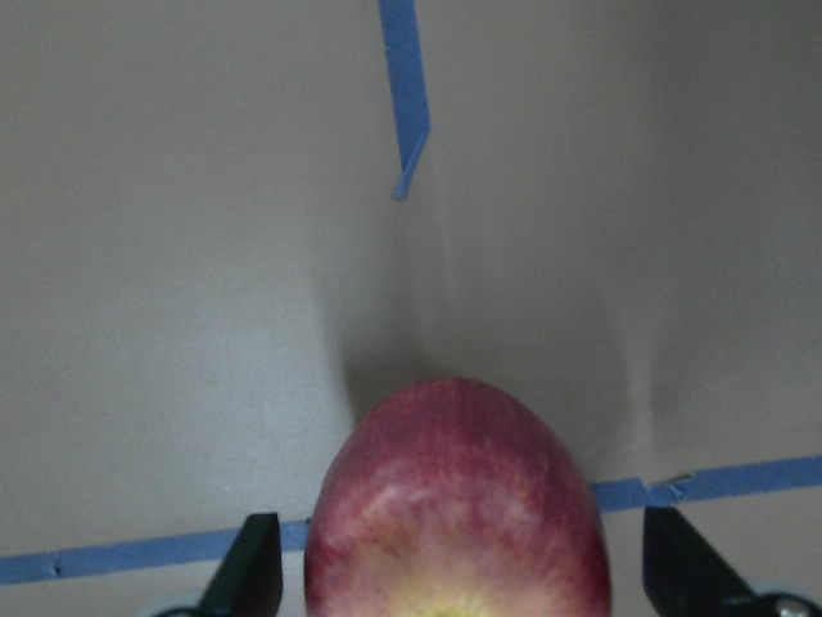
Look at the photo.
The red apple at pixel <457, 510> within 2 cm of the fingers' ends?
no
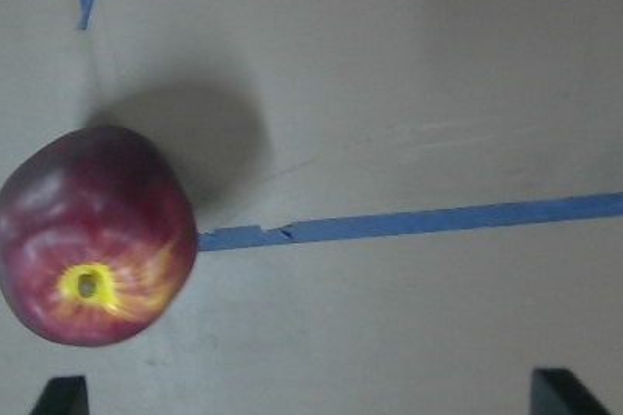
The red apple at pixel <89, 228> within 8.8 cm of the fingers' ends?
no
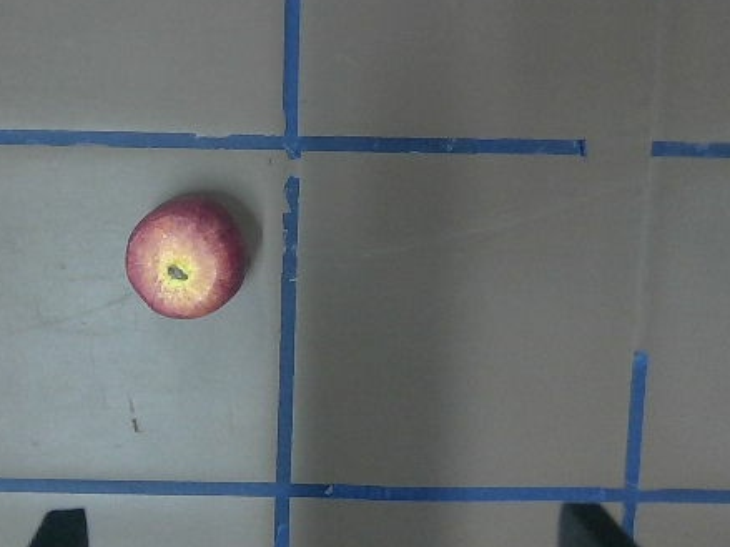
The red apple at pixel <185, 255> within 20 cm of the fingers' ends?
no
